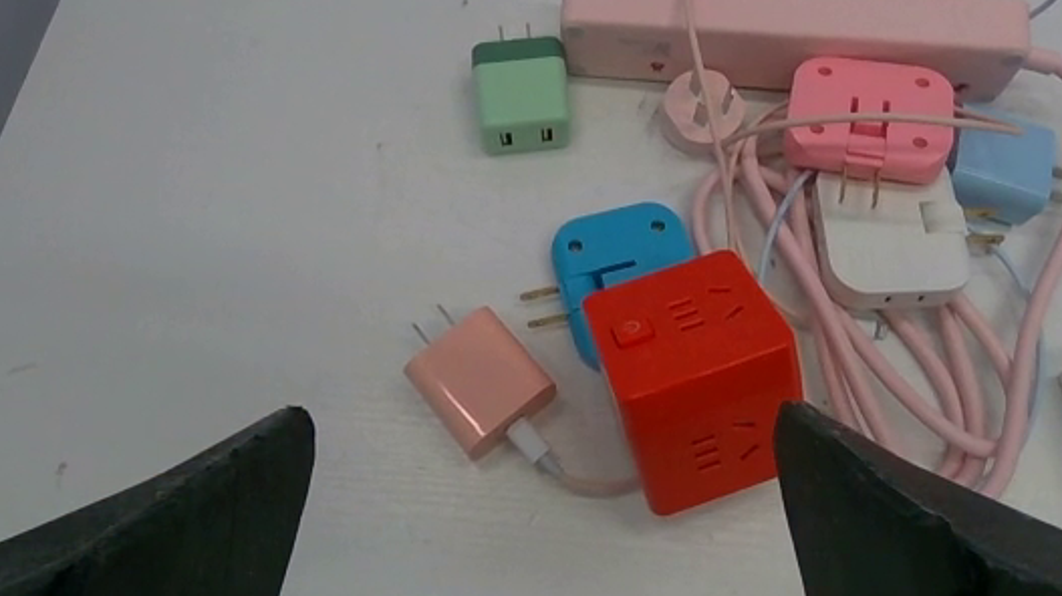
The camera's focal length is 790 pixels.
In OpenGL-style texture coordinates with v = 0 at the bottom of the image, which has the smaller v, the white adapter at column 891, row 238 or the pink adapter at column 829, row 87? the white adapter
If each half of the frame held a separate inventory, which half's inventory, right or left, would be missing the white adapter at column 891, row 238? left
